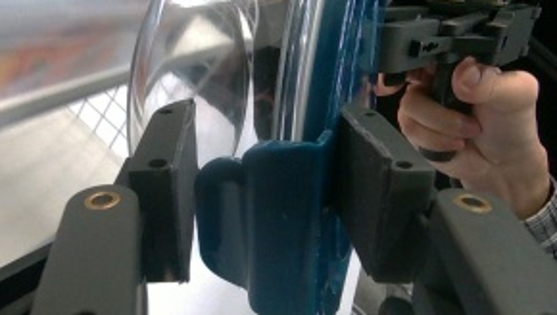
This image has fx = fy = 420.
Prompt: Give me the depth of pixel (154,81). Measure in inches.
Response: Its depth is about 6.3 inches.

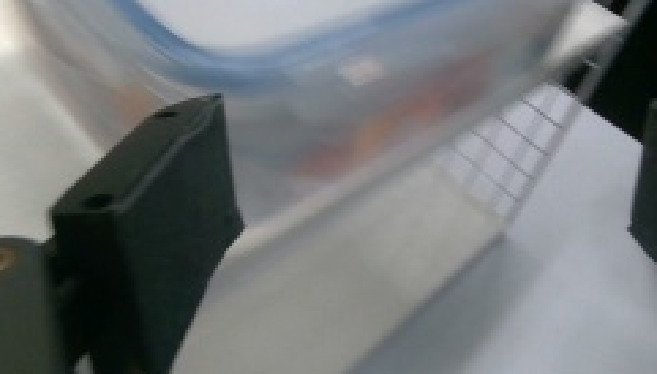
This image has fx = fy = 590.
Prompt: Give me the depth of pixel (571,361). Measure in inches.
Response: Its depth is about 15.6 inches.

